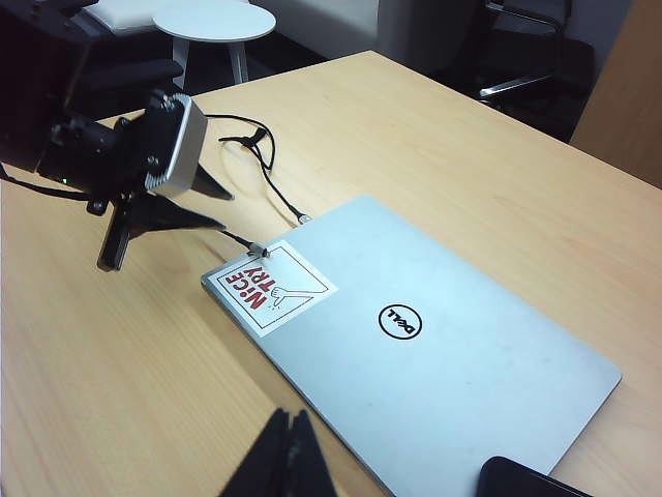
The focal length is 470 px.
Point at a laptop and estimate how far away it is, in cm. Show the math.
Position in the image: (434, 352)
Opposite edges: (255, 255), (554, 466)
Span in the image = √((554 − 255)² + (466 − 255)²) = 366 px
Physical span ≈ 31.5 cm
Depth = focal length × physical span ÷ span in the image = 470 × 31.5 ÷ 366 = 40.5 cm
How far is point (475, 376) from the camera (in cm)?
39.5
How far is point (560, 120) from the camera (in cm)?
212.8
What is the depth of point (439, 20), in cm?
219.7
